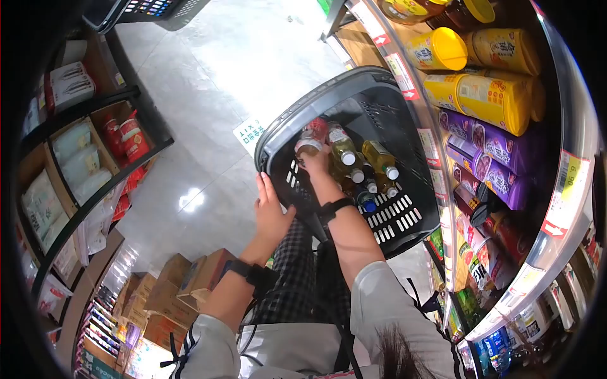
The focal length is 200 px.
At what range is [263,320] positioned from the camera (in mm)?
374

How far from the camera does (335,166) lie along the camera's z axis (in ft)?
2.232

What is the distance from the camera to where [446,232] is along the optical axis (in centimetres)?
49.0

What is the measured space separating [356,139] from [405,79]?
51.6cm

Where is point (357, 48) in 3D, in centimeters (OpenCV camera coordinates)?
(15.3, -50.6, 49.8)

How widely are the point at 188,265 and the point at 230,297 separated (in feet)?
4.287

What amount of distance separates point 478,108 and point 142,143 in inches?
41.81

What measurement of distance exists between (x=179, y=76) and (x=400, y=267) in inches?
74.51

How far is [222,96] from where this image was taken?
2.235 ft

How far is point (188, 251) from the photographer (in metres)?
1.213

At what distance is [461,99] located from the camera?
180 millimetres

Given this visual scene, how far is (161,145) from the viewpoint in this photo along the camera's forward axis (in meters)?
0.702

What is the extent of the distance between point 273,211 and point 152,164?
2.895ft

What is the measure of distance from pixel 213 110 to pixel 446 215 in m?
0.943

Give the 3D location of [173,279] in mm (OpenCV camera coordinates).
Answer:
(-986, 579, 1033)

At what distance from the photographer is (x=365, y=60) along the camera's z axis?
525 millimetres

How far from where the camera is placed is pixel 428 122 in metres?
0.312

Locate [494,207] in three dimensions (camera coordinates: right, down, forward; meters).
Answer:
(0.408, 0.021, 0.289)
